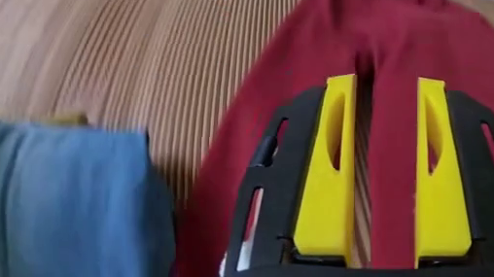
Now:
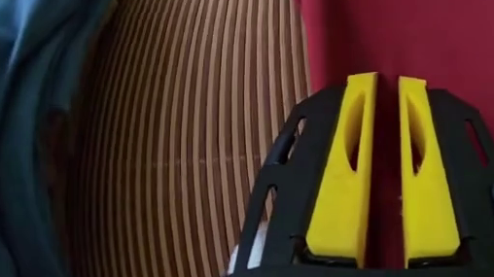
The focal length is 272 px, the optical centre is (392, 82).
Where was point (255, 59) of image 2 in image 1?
out of view
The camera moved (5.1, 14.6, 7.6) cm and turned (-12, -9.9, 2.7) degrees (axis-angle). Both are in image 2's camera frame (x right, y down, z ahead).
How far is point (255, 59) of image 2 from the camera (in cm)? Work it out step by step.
In image 1: out of view, so can't triangulate
Depth ≈ 15.9 cm
